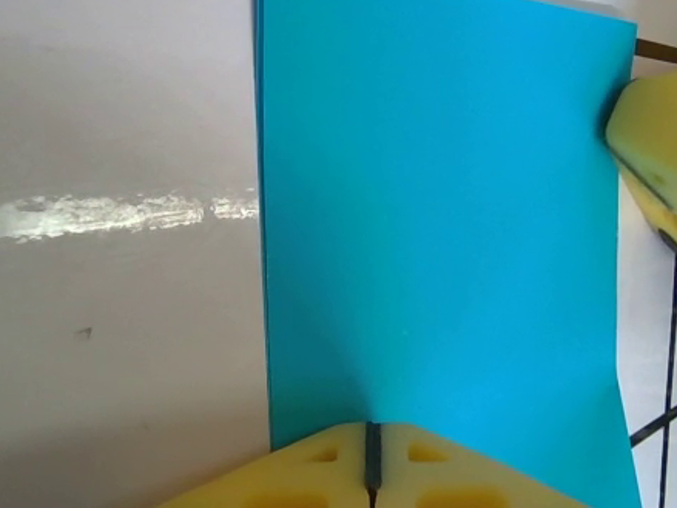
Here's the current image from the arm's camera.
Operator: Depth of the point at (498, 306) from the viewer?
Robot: 0.113 meters
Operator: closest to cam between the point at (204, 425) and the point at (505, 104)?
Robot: the point at (204, 425)
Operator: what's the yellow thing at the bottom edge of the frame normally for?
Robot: It looks like part of the gripper, used for grasping and holding objects.
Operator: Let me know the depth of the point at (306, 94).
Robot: 0.081 meters
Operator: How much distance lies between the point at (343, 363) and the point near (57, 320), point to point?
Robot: 0.041 meters
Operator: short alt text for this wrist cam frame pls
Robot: Blue sheet on a pale, shiny surface beside yellow gripper parts
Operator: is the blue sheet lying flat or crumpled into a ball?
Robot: mostly flat
